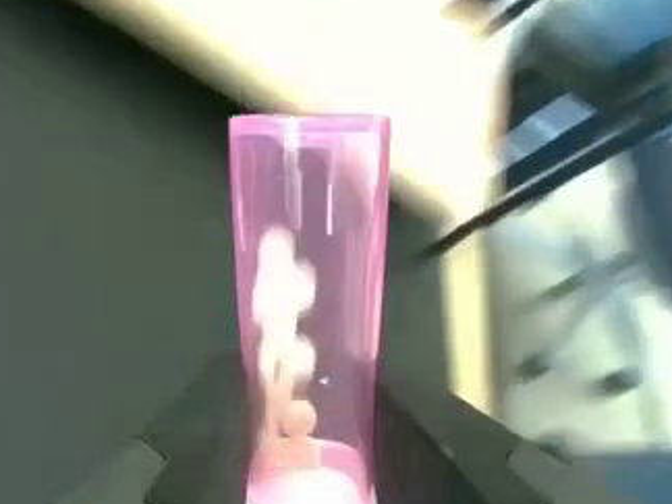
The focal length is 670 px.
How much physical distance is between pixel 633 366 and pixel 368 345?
2.225m

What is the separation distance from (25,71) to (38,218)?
8.3cm

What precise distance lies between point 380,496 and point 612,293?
2.091m

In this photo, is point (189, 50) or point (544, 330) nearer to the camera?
point (189, 50)

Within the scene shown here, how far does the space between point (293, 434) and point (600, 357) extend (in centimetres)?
218.4

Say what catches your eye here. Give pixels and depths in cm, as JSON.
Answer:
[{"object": "held bottle", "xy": [305, 310], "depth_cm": 9.0}]

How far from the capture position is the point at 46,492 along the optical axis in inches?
10.02

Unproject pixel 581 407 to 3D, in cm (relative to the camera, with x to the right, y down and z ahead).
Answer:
(67.6, 43.5, 196.4)

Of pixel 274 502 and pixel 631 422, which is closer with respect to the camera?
pixel 274 502

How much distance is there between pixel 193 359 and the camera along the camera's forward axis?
1.050 ft

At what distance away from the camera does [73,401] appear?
276mm

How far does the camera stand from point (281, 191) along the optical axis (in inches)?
3.41

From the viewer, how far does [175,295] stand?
1.074 ft

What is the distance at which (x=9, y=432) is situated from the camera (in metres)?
0.254

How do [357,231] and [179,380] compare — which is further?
[179,380]

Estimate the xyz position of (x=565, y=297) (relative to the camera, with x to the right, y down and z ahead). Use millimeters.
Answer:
(673, 138, 2103)

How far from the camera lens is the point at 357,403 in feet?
0.314

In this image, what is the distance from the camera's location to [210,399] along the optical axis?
0.276 feet
